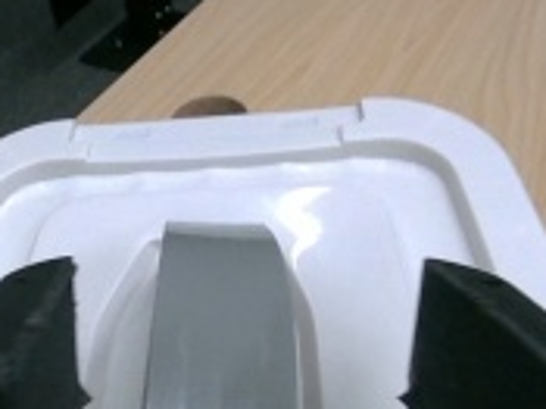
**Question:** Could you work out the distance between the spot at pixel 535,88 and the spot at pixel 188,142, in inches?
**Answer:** 12.0 in

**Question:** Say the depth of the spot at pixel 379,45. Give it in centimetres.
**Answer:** 49.6 cm

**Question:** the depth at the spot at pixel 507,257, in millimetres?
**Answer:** 170 mm

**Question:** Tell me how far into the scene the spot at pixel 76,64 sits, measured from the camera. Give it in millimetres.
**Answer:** 1772 mm

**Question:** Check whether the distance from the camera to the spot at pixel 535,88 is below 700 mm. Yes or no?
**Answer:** yes

